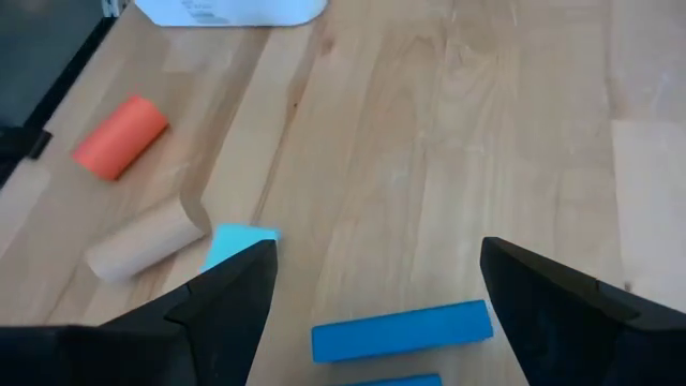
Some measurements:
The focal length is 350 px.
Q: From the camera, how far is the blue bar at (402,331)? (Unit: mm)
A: 147 mm
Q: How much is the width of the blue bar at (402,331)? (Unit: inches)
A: 0.6 in
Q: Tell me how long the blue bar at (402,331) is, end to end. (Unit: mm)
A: 76 mm
